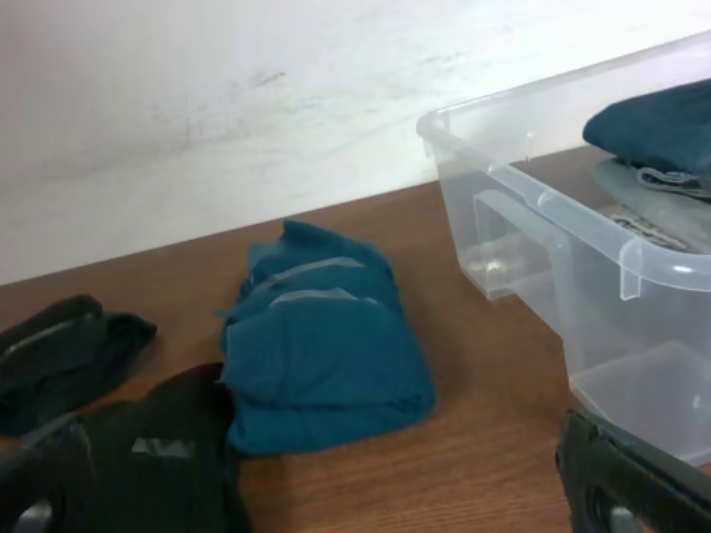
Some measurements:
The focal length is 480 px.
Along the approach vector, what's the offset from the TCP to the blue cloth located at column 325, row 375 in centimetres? 14.9 cm in the pointing direction.
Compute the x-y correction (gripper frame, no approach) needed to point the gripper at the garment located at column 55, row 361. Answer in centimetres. You'd move 22.3 cm to the left and 16.8 cm down.
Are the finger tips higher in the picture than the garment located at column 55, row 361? No.
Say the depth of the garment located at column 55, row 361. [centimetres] Estimated at 39.0 cm.
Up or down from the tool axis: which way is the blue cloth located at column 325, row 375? The gripper should go down.
